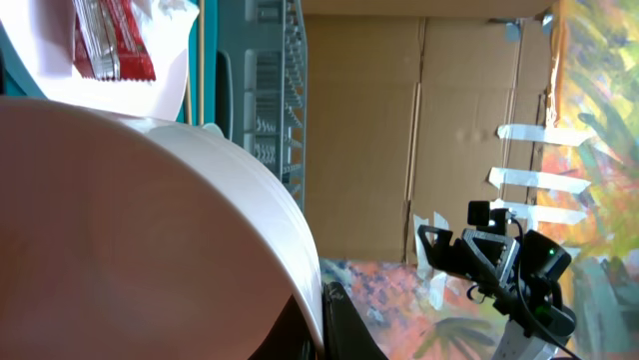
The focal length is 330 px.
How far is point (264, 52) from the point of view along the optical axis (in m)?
0.41

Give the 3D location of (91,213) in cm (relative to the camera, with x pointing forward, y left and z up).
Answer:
(11.5, 8.2, -1.2)

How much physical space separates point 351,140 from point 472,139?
0.38m

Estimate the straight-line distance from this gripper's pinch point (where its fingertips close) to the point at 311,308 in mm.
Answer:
30

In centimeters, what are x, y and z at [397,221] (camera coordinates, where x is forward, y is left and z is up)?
(106.3, -25.1, -13.2)

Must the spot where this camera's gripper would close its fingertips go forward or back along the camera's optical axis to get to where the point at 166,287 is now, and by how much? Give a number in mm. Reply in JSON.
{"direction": "forward", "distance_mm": 33}

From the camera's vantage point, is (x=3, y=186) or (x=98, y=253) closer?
(x=3, y=186)

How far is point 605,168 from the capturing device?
37.21 inches

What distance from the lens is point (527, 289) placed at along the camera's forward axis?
0.49 meters

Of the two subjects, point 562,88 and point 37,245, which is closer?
point 37,245

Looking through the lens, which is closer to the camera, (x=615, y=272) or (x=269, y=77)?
(x=269, y=77)

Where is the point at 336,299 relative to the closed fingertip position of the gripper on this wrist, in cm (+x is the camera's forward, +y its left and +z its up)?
(-1.7, -0.5, 0.5)

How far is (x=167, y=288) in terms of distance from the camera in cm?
12.8

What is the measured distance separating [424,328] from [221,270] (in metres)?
1.11

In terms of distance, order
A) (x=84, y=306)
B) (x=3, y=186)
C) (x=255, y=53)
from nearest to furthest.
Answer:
(x=3, y=186), (x=84, y=306), (x=255, y=53)

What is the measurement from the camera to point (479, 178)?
1035mm

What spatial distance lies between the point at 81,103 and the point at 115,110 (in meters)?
0.03

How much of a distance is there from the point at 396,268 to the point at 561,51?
80.4cm

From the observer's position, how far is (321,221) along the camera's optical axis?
107.3cm

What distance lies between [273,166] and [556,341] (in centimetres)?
47.6

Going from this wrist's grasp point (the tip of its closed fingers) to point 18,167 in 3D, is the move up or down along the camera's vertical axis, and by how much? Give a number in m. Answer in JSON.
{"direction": "up", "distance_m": 0.038}

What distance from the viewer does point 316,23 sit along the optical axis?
100.0 cm

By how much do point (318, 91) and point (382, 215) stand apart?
45.0 cm

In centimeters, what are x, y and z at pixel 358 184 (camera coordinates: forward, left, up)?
(105.5, -12.3, -1.1)

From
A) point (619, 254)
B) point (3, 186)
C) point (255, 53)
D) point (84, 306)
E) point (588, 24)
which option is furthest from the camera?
point (619, 254)

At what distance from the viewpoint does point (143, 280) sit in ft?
0.41

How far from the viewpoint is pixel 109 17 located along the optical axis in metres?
0.17
